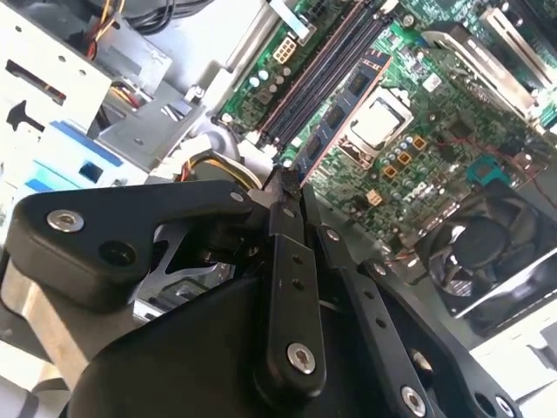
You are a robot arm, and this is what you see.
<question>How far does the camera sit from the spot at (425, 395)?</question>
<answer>It's 6.7cm away.</answer>
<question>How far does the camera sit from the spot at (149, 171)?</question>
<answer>It's 19.4cm away.</answer>
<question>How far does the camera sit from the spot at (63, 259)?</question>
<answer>It's 6.3cm away.</answer>
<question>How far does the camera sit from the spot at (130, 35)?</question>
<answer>It's 24.9cm away.</answer>
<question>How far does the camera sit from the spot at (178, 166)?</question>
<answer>It's 23.0cm away.</answer>
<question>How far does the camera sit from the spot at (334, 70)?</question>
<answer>It's 29.2cm away.</answer>
